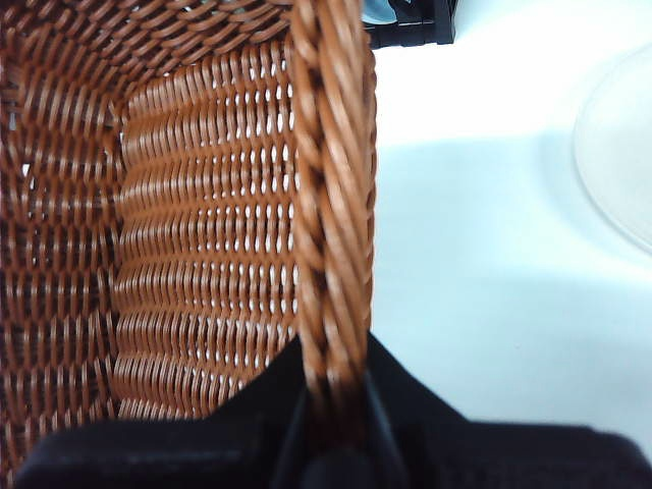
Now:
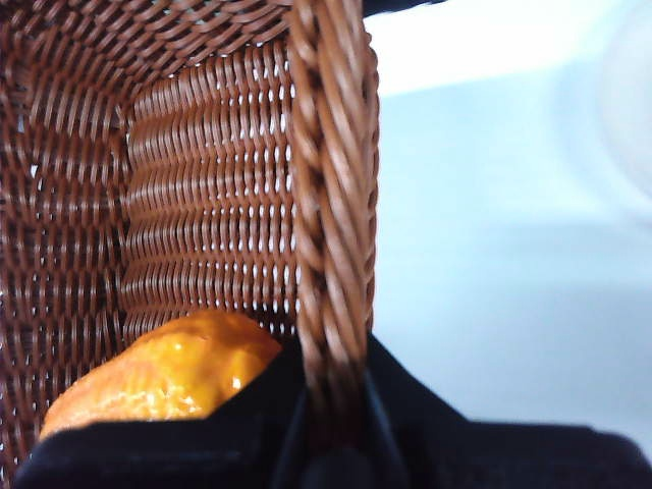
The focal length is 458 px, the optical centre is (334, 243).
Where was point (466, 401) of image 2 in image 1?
[443, 385]
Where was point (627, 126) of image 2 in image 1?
[604, 167]
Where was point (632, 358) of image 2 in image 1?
[589, 359]
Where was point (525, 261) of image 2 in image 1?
[507, 271]
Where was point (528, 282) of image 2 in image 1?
[507, 289]
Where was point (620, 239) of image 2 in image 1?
[589, 261]
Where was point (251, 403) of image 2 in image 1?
on the gripper
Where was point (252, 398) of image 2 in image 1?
on the gripper
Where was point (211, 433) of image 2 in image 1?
on the gripper
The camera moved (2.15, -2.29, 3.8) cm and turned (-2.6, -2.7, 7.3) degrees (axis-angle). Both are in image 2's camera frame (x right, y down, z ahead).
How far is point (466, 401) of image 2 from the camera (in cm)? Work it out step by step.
In image 1: (443, 385)
Lens distortion: small
Without the rotation = (443, 385) rotated by (2.6, 2.7, -7.3) degrees = (480, 348)
Disparity in y = 348 - 401 = -53 px
Pixels from centre = 348 - 243 = 105 px
Depth = (focal length · move down - pixels from centre · move ahead) / disparity = (458 · (-2.29) - 105 · 3.8) / (-53) = (-1048.82 - 399) / (-53) = -1447.82 / (-53) = 27.3 cm
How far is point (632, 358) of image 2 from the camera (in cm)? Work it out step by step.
In image 1: (589, 359)
Lens distortion: small
Without the rotation = (589, 359) rotated by (2.6, 2.7, -7.3) degrees = (627, 305)
Disparity in y = 305 - 358 = -53 px
Pixels from centre = 305 - 243 = 62 px
Depth = (focal length · move down - pixels from centre · move ahead) / disparity = (458 · (-2.29) - 62 · 3.8) / (-53) = (-1048.82 - 235.6) / (-53) = -1284.42 / (-53) = 24.2 cm
